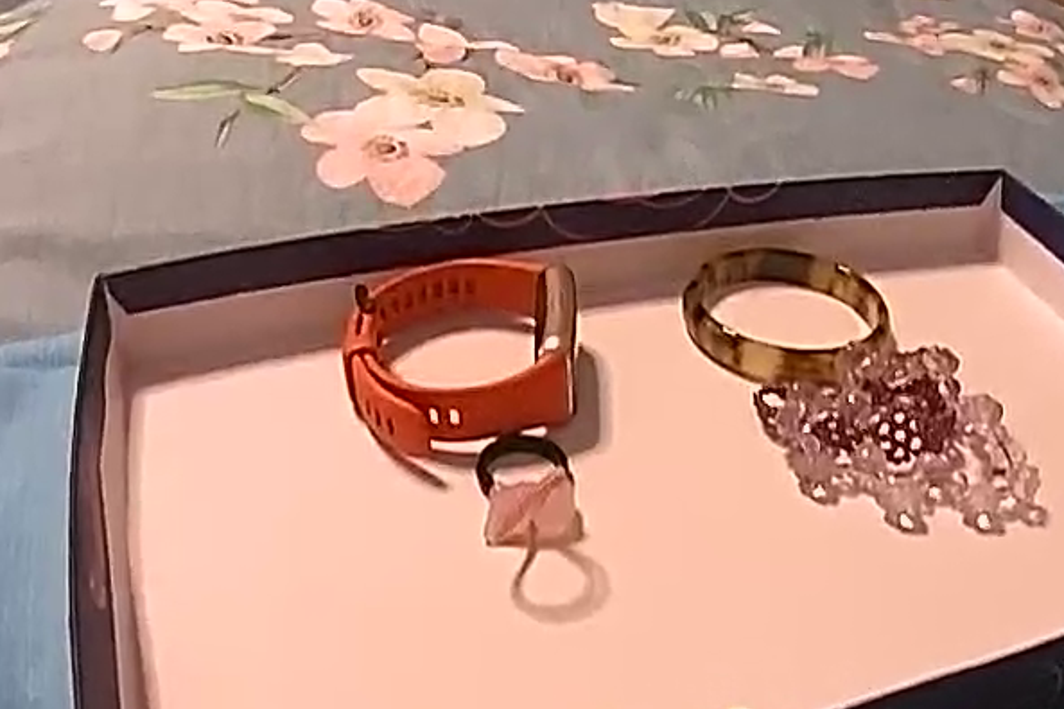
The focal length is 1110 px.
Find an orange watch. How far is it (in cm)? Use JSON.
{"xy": [408, 420], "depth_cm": 25.8}
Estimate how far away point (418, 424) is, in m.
0.258
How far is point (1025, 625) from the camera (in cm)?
24.8
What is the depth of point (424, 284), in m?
0.302
